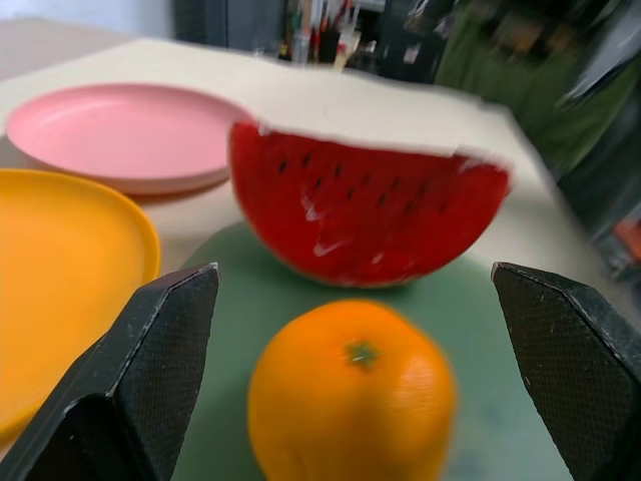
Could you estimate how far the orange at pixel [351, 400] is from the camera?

Approx. 113 millimetres

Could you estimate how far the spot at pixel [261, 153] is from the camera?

Approx. 209 millimetres

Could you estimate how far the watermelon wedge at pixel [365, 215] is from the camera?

Approx. 215 millimetres

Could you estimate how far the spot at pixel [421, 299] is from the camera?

Approx. 230 millimetres

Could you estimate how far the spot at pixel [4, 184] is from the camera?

Approx. 244 millimetres

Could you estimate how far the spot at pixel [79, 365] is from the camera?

Approx. 60 millimetres

